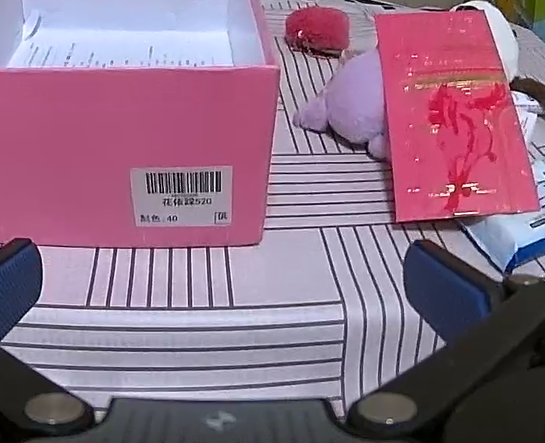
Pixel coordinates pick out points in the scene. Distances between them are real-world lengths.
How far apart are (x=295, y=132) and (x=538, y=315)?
0.338m

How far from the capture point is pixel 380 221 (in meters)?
0.341

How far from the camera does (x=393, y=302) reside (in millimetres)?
293

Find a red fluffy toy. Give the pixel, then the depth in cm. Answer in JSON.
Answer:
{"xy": [316, 26], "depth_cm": 49.0}

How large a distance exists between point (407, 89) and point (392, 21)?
69 mm

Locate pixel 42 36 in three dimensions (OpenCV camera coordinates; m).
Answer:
(-0.218, -0.171, 0.486)

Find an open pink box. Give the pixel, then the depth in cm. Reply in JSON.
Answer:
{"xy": [75, 128], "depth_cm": 24.8}

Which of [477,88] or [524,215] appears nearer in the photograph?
[524,215]

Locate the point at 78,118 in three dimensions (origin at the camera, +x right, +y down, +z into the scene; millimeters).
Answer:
(-88, -45, 244)

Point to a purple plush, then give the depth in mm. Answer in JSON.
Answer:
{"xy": [351, 101], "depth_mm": 385}

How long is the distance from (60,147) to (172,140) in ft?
0.178

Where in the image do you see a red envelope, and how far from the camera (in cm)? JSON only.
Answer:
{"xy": [454, 115], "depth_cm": 35.4}

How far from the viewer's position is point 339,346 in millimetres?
291

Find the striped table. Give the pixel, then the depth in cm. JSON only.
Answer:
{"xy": [211, 312], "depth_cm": 27.7}

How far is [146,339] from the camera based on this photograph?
0.885ft

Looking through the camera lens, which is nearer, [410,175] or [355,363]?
[355,363]

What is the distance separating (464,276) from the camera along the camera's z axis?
0.116m

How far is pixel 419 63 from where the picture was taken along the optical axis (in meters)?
0.378

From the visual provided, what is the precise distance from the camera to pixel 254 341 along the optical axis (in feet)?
0.915

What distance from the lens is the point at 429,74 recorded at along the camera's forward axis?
14.72 inches

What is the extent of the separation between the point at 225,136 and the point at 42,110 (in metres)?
0.086
